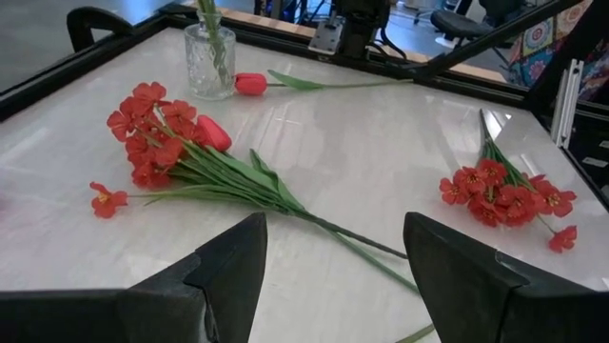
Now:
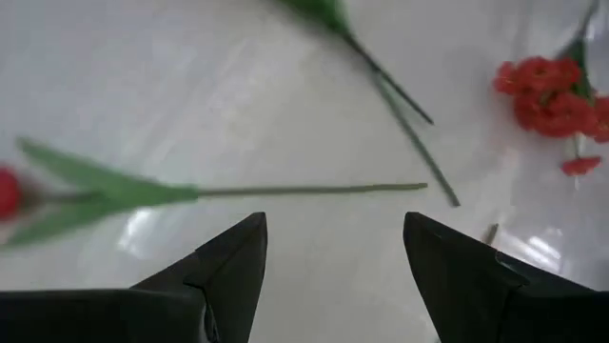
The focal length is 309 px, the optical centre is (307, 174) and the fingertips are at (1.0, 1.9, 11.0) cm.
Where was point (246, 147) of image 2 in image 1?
out of view
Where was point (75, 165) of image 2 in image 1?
out of view
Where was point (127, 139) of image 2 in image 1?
out of view
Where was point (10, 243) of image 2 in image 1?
out of view
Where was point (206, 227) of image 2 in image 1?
out of view
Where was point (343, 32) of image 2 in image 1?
[294, 211]
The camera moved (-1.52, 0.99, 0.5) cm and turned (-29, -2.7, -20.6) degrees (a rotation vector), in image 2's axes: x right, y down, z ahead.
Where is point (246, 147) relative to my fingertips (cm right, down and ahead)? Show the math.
Same point in image 1: out of view, so can't triangulate
Depth by eye ≈ 22.8 cm
Right of the camera = (x - centre x) · depth / focal length = (246 - 307) · 22.8 / 309 = -4.5 cm
Down from the camera = (y - centre y) · depth / focal length = (147 - 174) · 22.8 / 309 = -2.0 cm
Offset = (right, down, depth) - fingertips = (-4.5, -2.0, 22.8) - (1.0, 1.9, 11.0) = (-5.5, -3.9, 11.8) cm
Between the fingers? no
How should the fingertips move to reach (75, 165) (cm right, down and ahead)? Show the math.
Same point in image 1: out of view, so can't triangulate
Depth by eye ≈ 17.3 cm
Right of the camera ≈ -13.2 cm
Down from the camera ≈ -0.5 cm
Offset = (right, down, depth) - fingertips = (-13.2, -0.5, 17.3) - (1.0, 1.9, 11.0) = (-14.2, -2.4, 6.3) cm
Between the fingers? no
